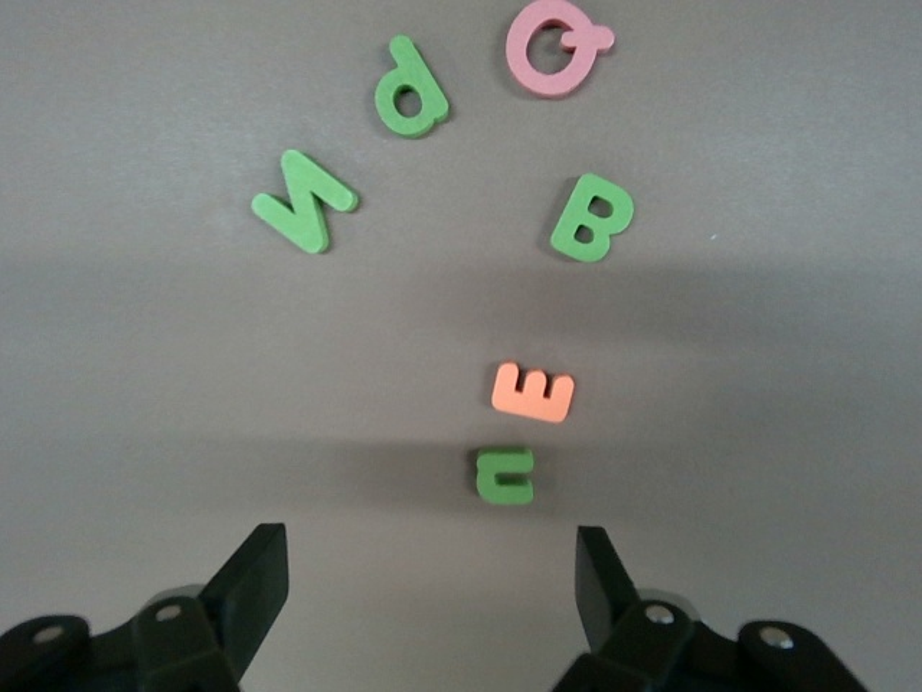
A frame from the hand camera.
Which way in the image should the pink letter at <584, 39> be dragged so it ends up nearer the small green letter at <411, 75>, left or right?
left
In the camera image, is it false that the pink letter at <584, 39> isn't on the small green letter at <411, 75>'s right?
yes
